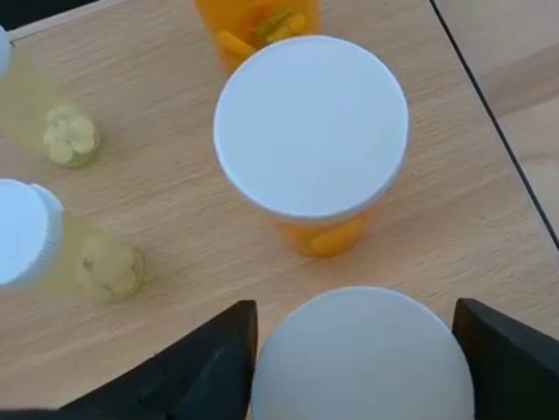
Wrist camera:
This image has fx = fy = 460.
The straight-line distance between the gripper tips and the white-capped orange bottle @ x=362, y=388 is 0.8in.
